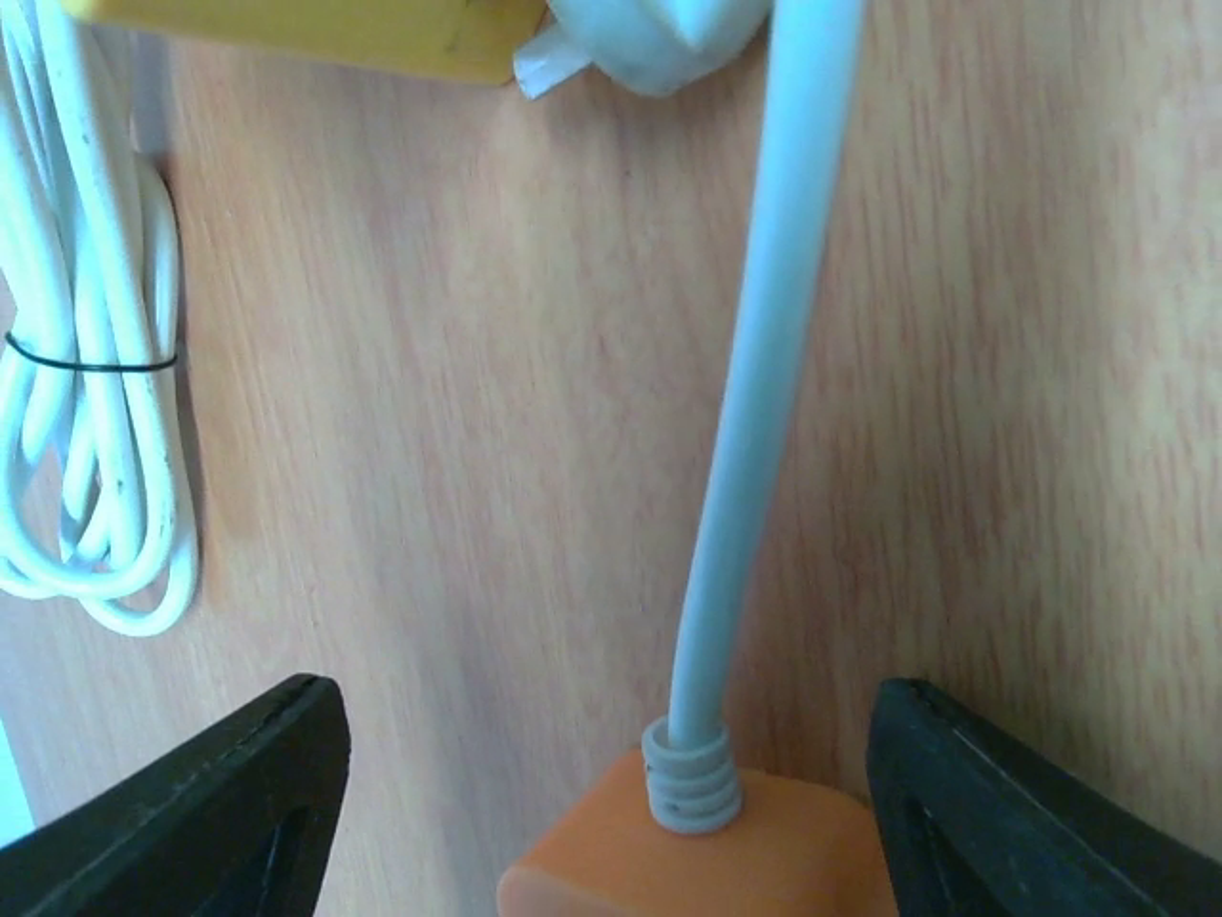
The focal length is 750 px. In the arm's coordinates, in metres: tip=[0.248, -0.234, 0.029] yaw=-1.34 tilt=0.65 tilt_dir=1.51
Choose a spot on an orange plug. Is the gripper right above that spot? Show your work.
Orange plug: pixel (707, 860)
Going straight down, the gripper lands at: (658, 678)
Offset right in the image: about 0.014 m
Offset up in the image: about -0.017 m
Image right, in the arm's axes = (cos(yaw), sin(yaw)) = (cos(-1.34), sin(-1.34)) = (0.229, -0.973)
Image up, in the arm's axes = (-sin(yaw), cos(yaw)) = (0.973, 0.229)
Move = offset right * image right + offset up * image up = 0.014 * (0.229, -0.973) + (-0.017) * (0.973, 0.229) = (-0.013, -0.018) m
Goal = tip + move = (0.248, -0.234) + (-0.013, -0.018) = (0.235, -0.252) m
Length of the move = sqrt((-0.013)^2 + (-0.018)^2) = 0.022 m
Lined up (within 0.02 m)? 0.022 >= 0.02, so no
